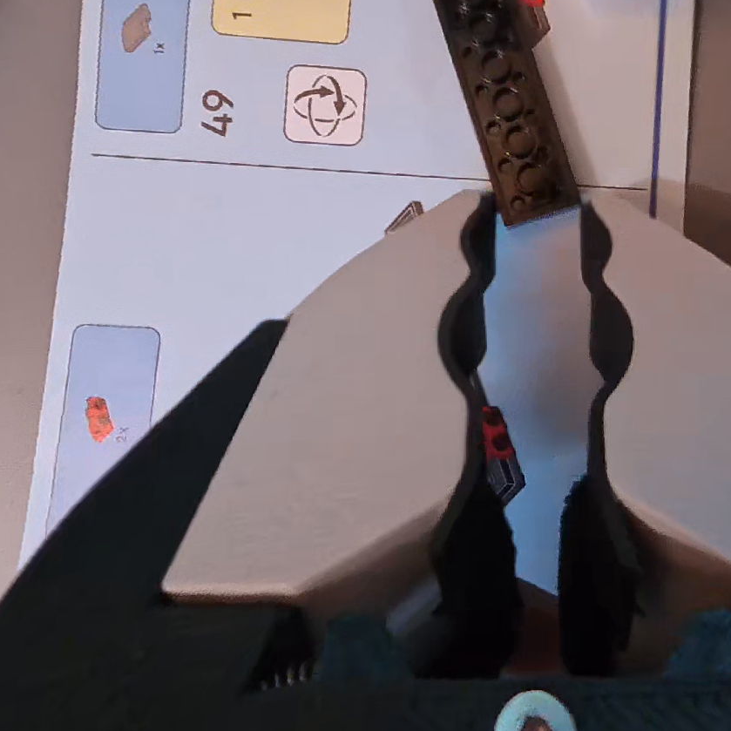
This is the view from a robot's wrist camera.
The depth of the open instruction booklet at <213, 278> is 6.1 in.
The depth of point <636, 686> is 2.1 in.
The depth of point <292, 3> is 5.8 in.
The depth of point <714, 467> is 2.7 in.
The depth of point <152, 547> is 3.0 in.
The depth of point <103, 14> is 6.1 in.
